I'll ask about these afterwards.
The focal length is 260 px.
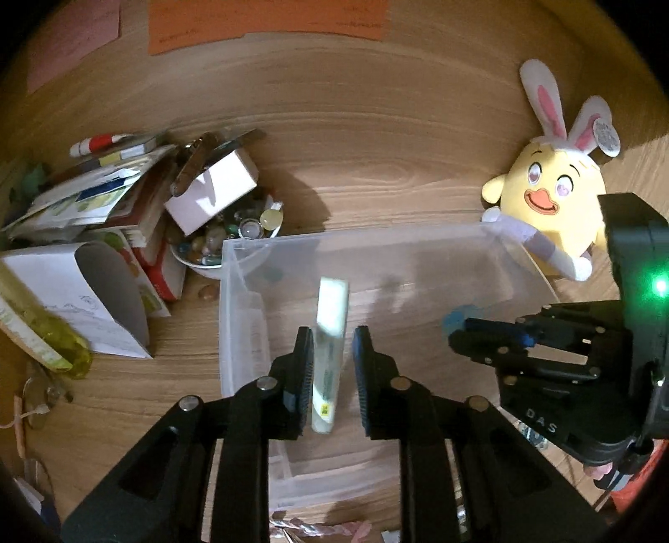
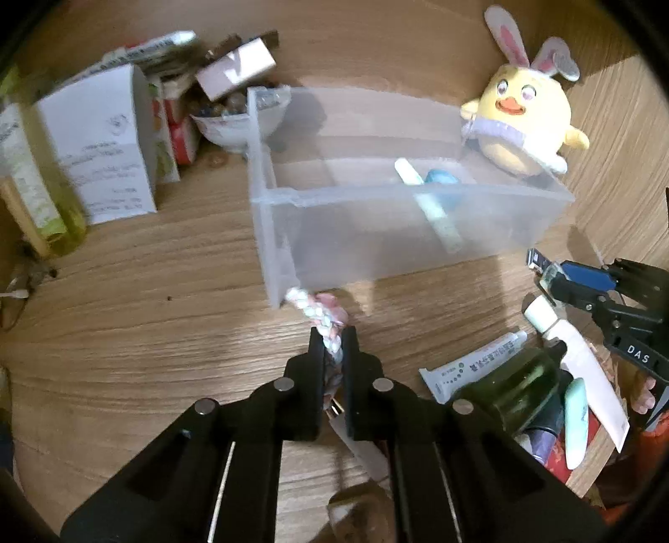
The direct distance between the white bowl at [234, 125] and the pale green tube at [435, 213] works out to 190 mm.
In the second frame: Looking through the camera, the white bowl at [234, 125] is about 194 mm away.
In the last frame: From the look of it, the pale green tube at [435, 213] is 118 mm from the camera.
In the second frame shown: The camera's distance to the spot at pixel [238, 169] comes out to 224 mm.
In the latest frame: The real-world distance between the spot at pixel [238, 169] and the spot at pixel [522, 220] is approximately 251 mm.
